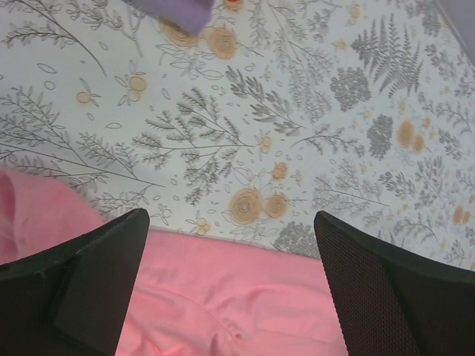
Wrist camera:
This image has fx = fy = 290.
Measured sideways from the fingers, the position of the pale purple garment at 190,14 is 32 mm to the left.
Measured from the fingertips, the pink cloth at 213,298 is 179 mm away.
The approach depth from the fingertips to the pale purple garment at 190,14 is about 162 mm.
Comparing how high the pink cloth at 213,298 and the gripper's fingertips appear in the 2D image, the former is lower.
